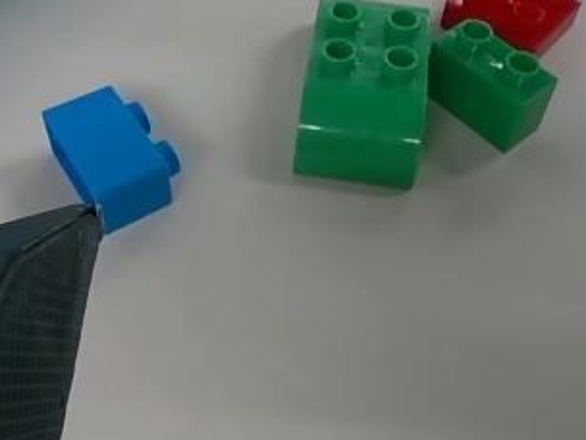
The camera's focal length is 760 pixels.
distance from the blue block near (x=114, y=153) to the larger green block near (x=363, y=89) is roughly 64 mm
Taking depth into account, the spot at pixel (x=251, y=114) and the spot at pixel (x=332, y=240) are 47 mm apart.
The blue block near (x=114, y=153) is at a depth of 184 mm.
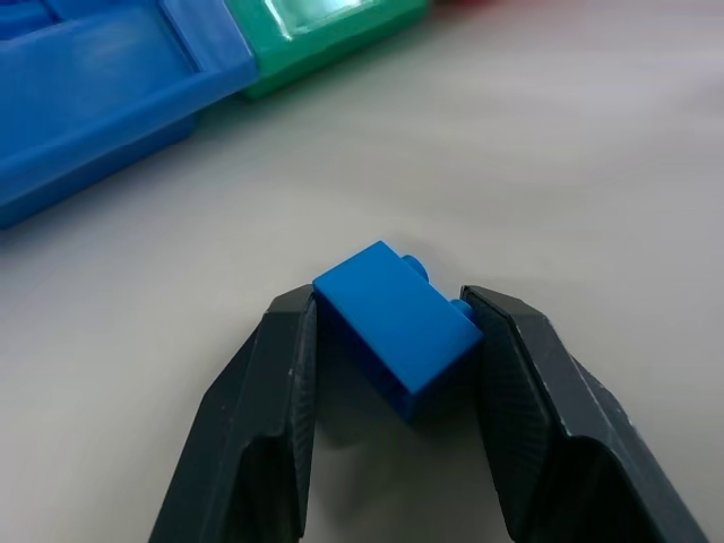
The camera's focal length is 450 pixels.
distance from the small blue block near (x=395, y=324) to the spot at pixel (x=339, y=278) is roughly 16 mm
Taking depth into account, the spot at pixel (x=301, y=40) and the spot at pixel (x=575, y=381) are 126 mm apart.
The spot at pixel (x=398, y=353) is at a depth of 85 mm.
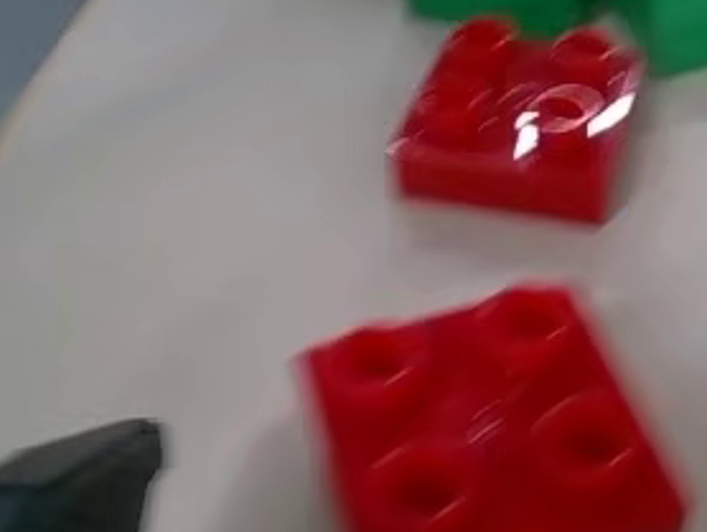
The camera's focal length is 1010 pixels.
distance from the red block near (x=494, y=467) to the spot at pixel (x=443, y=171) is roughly 60 mm
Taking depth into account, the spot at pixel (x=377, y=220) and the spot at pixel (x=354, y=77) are 36 mm apart.
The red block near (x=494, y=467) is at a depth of 95 mm.
